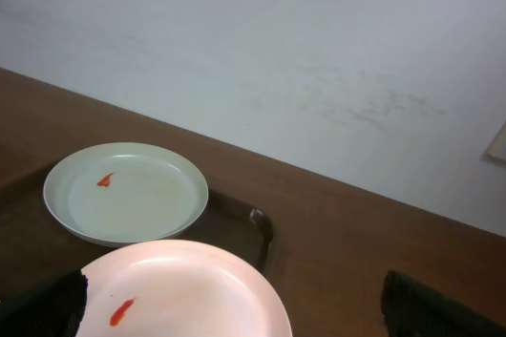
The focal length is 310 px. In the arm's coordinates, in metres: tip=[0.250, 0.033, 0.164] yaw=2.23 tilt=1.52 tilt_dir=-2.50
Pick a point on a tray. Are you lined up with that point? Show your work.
Tray: at (2, 247)
Spot straight below the gripper: below the image
Error right in the image ≈ -0.180 m
Error up in the image ≈ 0.153 m
Image right, in the arm's axes = (cos(yaw), sin(yaw)) = (cos(2.23), sin(2.23)) = (-0.612, 0.790)
Image up, in the arm's axes = (-sin(yaw), cos(yaw)) = (-0.790, -0.612)
Move = error right × image right + error up × image up = -0.180 × (-0.612, 0.790) + 0.153 × (-0.790, -0.612) = (-0.011, -0.236) m
Target = tip + move = (0.250, 0.033) + (-0.011, -0.236) = (0.239, -0.203) m
Distance to move = √((-0.011)² + (-0.236)²) = 0.236 m
Lined up (within 0.02 m)? 0.236 ≥ 0.02, so no
